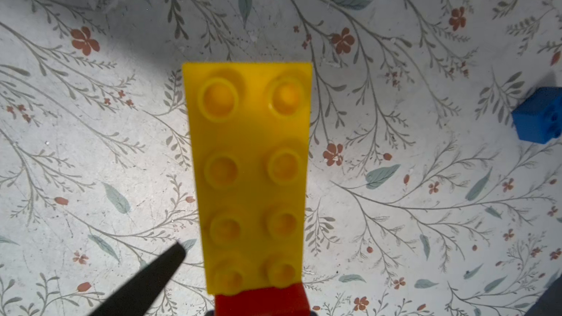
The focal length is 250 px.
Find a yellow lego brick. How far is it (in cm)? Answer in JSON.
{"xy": [248, 102], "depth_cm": 6.4}
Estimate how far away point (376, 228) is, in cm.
23.5
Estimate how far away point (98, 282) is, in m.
0.199
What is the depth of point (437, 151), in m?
0.218
